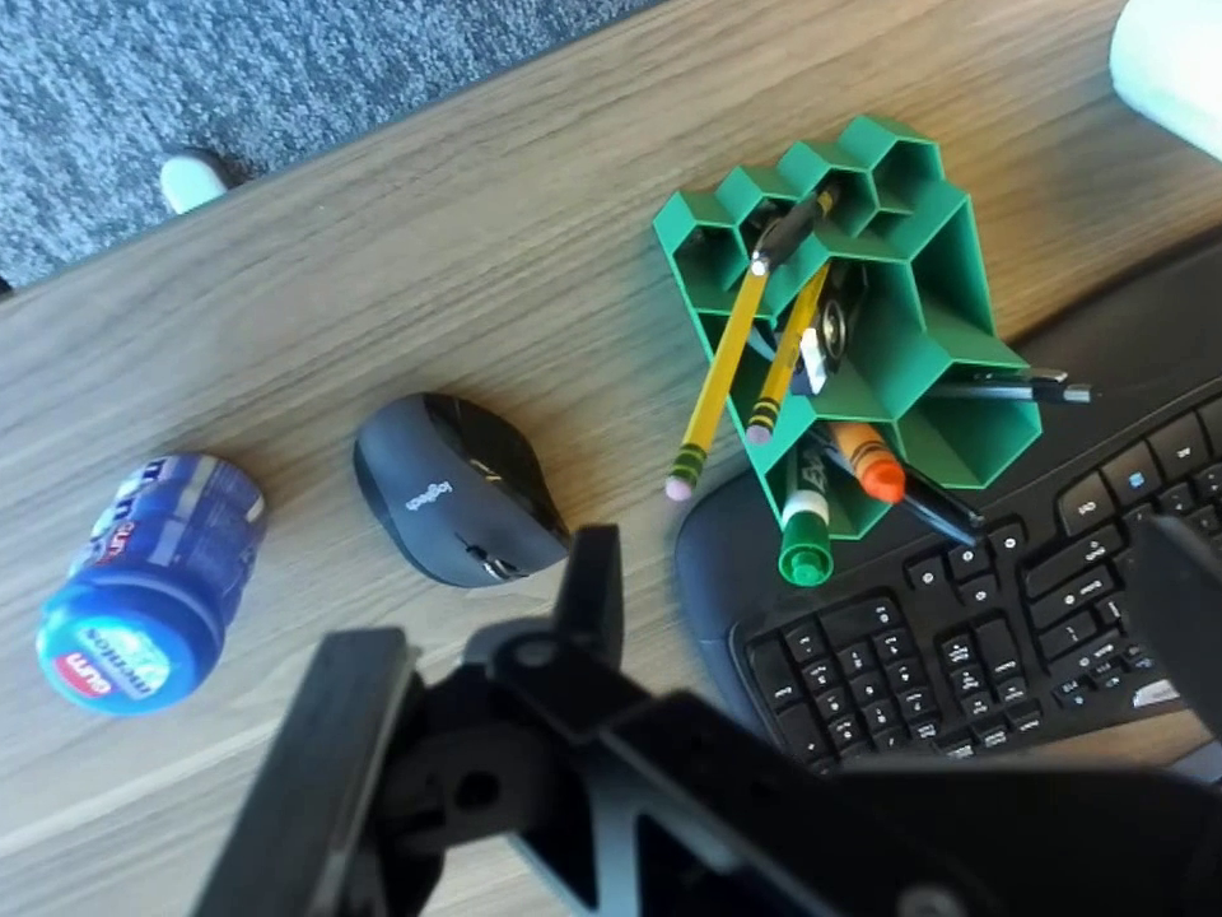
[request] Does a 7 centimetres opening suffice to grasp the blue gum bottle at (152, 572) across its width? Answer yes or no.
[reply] yes
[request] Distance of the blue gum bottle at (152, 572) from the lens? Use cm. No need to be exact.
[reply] Somewhere near 32 centimetres.
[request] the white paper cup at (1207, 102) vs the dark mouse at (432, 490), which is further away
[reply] The dark mouse is further away.
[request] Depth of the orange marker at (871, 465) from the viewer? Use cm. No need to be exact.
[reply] I'd say 31 centimetres.
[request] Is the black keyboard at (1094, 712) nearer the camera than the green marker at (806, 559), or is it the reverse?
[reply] I'd say the green marker.
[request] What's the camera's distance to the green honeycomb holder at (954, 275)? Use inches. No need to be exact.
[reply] Somewhere near 14 inches.
